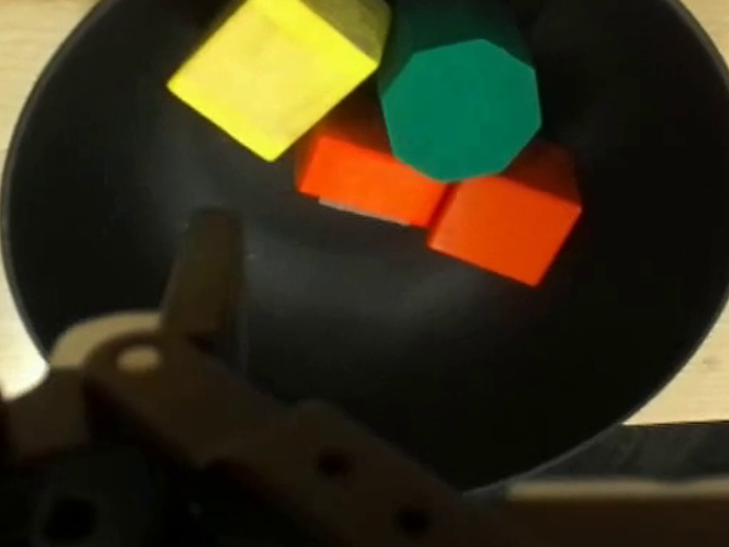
Query: Printing this photo line by line beginning at the top, would the yellow block at 291,50 start printing earlier than the red block at 509,215?
Result: yes
Query: Seen from the camera, is the motion left or right when the hand shifts sideways from where the red block at 509,215 is to where the yellow block at 291,50 is?
Result: left
Query: For the red block at 509,215 to have a smaller x coordinate than the yellow block at 291,50, which way must the x-axis increase across the image: right or left?
Result: left
Query: Suppose the black bowl at 483,365 gets bumped rightward in the photo. Does that move it toward the centre?
Result: no
